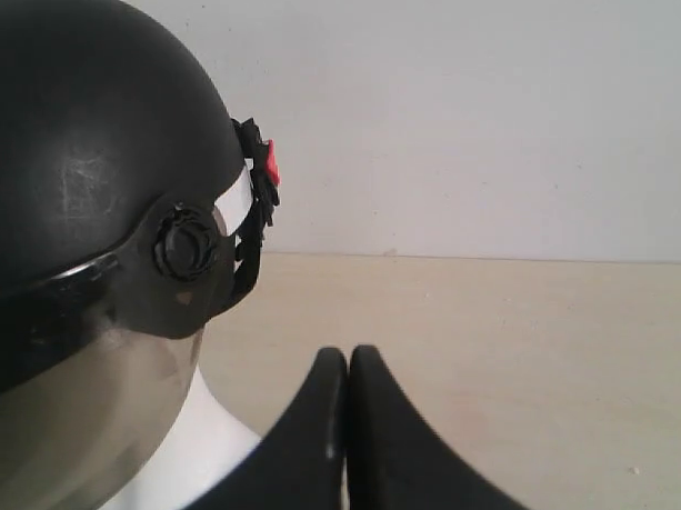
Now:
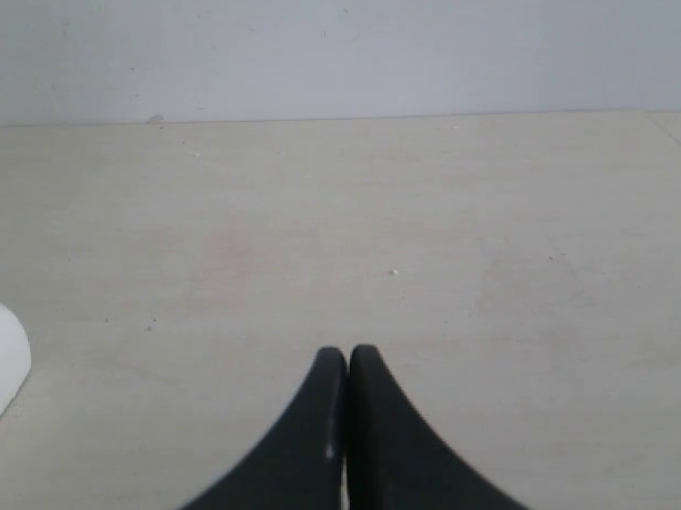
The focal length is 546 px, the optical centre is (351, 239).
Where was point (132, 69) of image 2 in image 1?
[377, 213]
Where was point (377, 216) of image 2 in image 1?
[611, 390]
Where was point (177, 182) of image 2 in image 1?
[411, 325]
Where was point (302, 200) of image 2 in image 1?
[530, 360]
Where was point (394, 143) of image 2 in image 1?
[628, 295]
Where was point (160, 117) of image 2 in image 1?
[395, 251]
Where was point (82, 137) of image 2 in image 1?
[331, 267]
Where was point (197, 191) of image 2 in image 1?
[429, 337]
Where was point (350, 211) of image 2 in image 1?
[581, 380]
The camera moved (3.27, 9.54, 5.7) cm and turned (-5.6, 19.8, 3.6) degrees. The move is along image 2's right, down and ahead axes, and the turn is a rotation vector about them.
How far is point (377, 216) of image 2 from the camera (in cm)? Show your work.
Same point in image 1: (611, 390)
Lens distortion: small
Without the rotation = (611, 390) rotated by (5.6, -19.8, -3.6) degrees = (409, 313)
Shift in y = 313 - 216 = 97 px
Pixels from centre = 313 - 239 = 74 px
Depth = (focal length × move down - pixels from centre × move ahead) / shift = (546 × 9.54 - 74 × 5.7) / 97 = (5208.84 - 421.8) / 97 = 4787.04 / 97 = 49.4 cm
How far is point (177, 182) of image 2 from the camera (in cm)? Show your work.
Same point in image 1: (411, 325)
Lens distortion: small
Without the rotation = (411, 325) rotated by (5.6, -19.8, -3.6) degrees = (224, 274)
Shift in y = 274 - 182 = 92 px
Pixels from centre = 274 - 239 = 35 px
Depth = (focal length × move down - pixels from centre × move ahead) / shift = (546 × 9.54 - 35 × 5.7) / 92 = (5208.84 - 199.5) / 92 = 5009.34 / 92 = 54.4 cm
